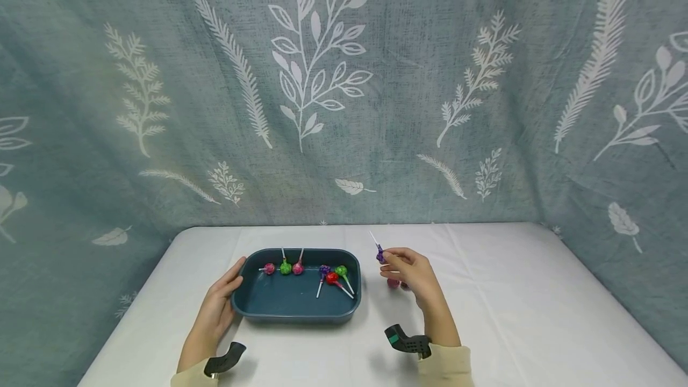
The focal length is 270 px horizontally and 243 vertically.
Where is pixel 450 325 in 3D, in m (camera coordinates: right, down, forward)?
(0.166, 0.213, 0.384)

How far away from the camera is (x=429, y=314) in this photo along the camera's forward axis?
0.400 m

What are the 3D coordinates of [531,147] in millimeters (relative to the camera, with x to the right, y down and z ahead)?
(388, -100, 527)

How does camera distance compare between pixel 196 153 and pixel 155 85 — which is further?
pixel 196 153

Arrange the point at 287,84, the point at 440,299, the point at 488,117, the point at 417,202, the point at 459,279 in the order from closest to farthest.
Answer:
the point at 440,299 < the point at 287,84 < the point at 488,117 < the point at 459,279 < the point at 417,202

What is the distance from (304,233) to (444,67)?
1.721 feet

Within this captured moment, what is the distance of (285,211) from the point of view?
704 mm

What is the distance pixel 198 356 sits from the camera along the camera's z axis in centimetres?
41.9

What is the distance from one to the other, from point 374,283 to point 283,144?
15.22 inches

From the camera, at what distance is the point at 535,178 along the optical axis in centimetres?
59.9

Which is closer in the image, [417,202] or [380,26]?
[380,26]

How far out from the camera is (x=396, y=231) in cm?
72.9

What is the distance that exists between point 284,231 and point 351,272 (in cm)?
23.7

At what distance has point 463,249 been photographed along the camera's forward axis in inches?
26.19

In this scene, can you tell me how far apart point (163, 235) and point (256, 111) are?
1.495 ft

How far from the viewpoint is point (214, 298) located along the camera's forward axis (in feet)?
1.540

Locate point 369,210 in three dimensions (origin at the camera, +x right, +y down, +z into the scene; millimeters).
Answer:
(89, 52, 699)

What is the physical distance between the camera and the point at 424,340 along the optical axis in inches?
15.35

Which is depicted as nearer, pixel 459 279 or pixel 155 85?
pixel 155 85

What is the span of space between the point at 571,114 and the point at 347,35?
0.434 meters

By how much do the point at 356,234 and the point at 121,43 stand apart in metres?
0.625

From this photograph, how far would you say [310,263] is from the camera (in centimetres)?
61.1

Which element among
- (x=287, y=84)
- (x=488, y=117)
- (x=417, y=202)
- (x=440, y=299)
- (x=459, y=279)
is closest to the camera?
(x=440, y=299)
